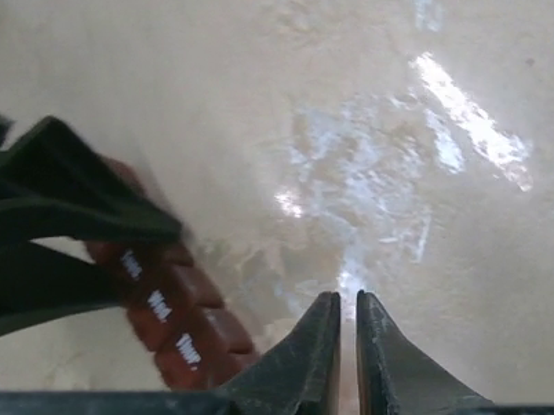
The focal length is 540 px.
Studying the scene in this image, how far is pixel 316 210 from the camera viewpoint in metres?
0.260

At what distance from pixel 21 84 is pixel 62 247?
13.0cm

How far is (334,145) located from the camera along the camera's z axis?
262mm

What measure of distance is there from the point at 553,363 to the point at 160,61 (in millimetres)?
267

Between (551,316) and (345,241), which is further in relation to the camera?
(345,241)

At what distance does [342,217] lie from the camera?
0.827 ft

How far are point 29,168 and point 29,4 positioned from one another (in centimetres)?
22.4

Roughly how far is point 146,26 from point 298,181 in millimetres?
153

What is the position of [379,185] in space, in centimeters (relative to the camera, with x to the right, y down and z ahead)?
(4.7, -1.0, 24.5)

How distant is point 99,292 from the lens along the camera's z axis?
283mm

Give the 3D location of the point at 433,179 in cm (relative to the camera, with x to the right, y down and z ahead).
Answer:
(6.8, -1.2, 23.2)

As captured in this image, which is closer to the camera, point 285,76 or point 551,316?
point 551,316

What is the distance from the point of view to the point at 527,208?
0.209 metres

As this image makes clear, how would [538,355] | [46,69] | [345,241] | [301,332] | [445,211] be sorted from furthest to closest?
1. [46,69]
2. [345,241]
3. [445,211]
4. [538,355]
5. [301,332]

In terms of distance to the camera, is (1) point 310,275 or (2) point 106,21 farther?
(2) point 106,21

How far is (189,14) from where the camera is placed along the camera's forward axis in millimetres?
330

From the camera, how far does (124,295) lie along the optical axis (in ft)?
0.922

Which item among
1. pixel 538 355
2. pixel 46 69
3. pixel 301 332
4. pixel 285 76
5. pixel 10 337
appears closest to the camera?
pixel 301 332

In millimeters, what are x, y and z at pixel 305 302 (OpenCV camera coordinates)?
(14, 45, 254)

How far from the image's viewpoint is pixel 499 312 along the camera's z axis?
20.6 cm

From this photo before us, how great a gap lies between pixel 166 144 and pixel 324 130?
0.100 metres

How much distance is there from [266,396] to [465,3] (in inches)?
8.64

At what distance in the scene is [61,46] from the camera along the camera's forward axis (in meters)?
0.387
